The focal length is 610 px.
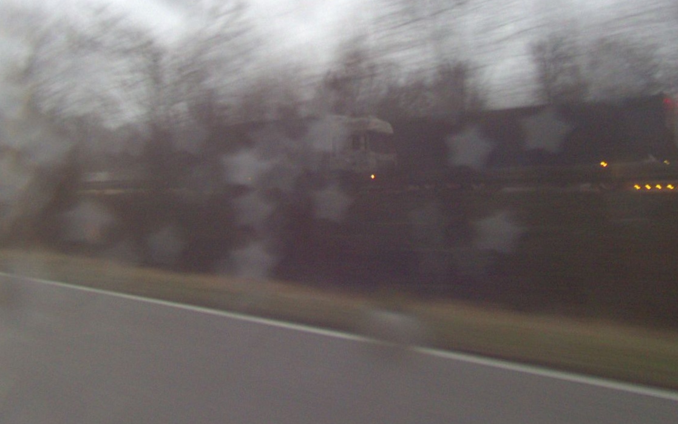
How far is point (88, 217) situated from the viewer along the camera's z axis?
16400 millimetres

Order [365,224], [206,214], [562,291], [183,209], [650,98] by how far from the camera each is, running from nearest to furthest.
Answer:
[650,98] < [562,291] < [365,224] < [206,214] < [183,209]

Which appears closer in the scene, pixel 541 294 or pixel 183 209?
pixel 541 294

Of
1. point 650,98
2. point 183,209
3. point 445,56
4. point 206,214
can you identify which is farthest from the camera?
point 183,209

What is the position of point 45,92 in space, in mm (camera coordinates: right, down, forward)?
(-9535, -3767, 18787)

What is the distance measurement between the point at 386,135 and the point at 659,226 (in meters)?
4.85

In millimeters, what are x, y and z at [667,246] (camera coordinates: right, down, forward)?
(4267, 430, 8308)

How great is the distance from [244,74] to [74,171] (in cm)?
795

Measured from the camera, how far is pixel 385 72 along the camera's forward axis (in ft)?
39.8

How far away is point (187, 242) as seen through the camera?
46.7 ft

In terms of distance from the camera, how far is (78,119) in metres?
19.1

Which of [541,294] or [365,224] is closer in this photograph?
[541,294]

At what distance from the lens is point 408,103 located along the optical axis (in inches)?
419

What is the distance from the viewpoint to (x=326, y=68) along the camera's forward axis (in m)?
13.2

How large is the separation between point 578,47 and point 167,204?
976 cm

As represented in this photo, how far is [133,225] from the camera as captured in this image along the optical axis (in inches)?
578

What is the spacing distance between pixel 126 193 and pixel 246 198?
130 inches

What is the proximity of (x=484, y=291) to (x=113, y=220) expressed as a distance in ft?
35.0

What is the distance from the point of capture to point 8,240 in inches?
760

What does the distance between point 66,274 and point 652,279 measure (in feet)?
31.0

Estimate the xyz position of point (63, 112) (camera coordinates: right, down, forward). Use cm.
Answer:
(-967, -338, 2043)

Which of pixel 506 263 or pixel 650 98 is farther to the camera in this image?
pixel 506 263

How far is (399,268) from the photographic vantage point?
11.5m
